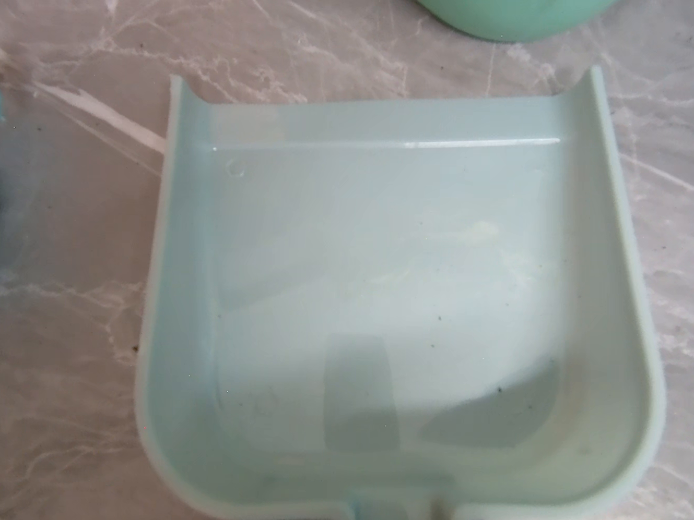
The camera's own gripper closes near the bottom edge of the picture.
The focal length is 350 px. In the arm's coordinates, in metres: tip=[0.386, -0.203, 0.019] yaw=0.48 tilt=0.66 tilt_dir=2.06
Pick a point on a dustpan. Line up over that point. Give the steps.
Dustpan: at (398, 370)
Spot straight below the gripper: (357, 500)
Offset right in the image ≈ 0.012 m
Offset up in the image ≈ 0.034 m
Image right, in the arm's axes = (cos(yaw), sin(yaw)) = (cos(0.48), sin(0.48)) = (0.887, 0.462)
Image up, in the arm's axes = (-sin(yaw), cos(yaw)) = (-0.462, 0.887)
Move = offset right × image right + offset up × image up = 0.012 × (0.887, 0.462) + 0.034 × (-0.462, 0.887) = (-0.005, 0.036) m
Goal = tip + move = (0.386, -0.203) + (-0.005, 0.036) = (0.381, -0.167) m
Length of the move = √((-0.005)² + 0.036²) = 0.036 m
Lined up before the move (within 0.02 m)? 0.036 ≥ 0.02, so no
